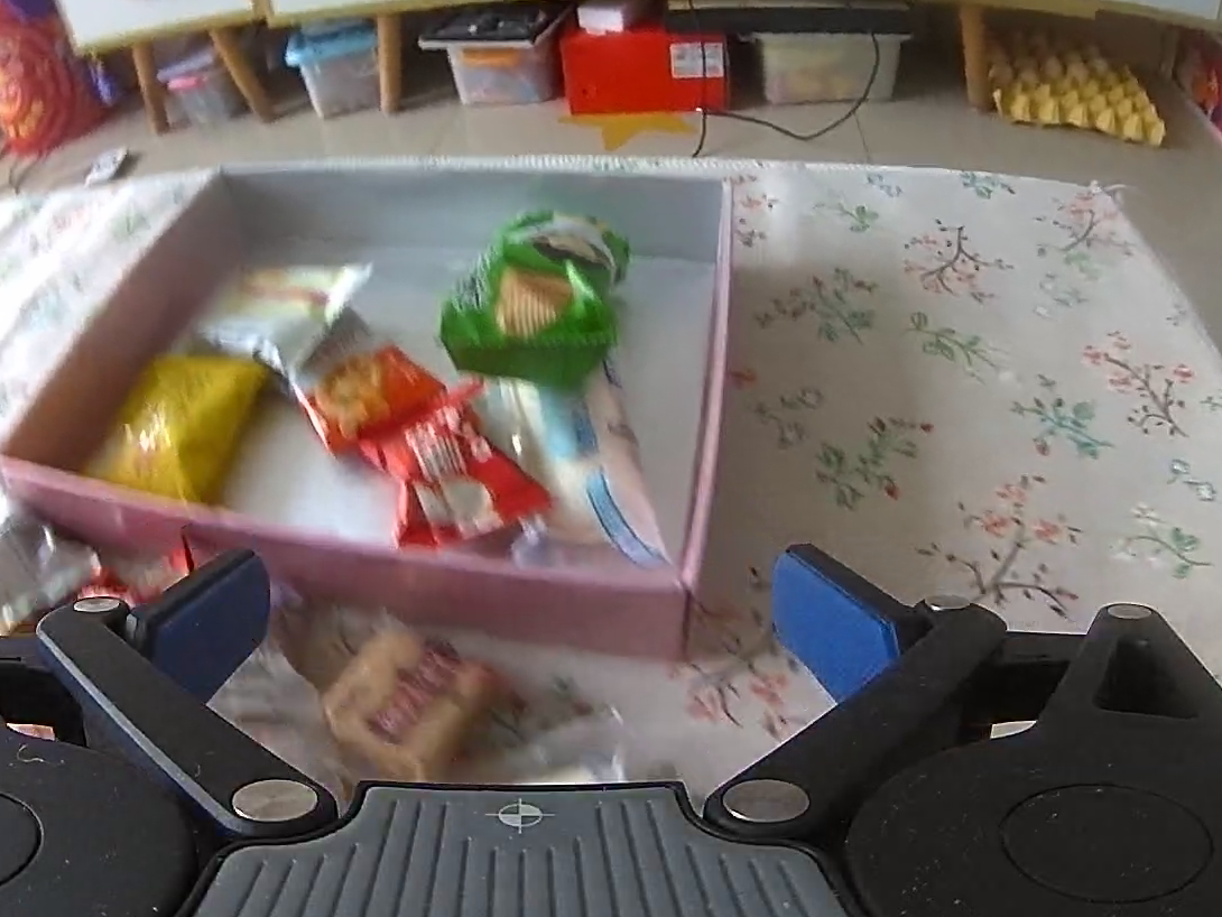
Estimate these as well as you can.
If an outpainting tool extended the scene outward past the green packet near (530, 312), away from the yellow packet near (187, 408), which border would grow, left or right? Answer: Right.
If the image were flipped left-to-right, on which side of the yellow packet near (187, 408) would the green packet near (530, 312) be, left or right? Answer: Left.
